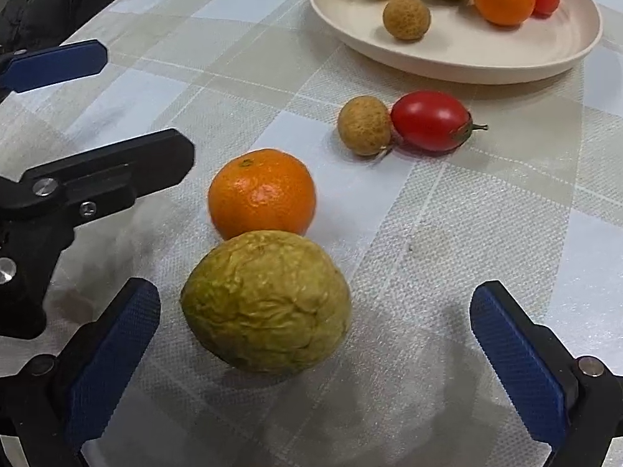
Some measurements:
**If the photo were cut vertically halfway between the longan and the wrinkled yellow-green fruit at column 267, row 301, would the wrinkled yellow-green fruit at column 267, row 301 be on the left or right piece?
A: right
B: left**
B

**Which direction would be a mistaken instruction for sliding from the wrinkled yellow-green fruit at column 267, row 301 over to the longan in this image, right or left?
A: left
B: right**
A

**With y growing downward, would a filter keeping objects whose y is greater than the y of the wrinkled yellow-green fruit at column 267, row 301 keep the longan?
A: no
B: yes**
A

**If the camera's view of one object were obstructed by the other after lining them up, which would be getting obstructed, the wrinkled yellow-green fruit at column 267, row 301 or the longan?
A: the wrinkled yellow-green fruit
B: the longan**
B

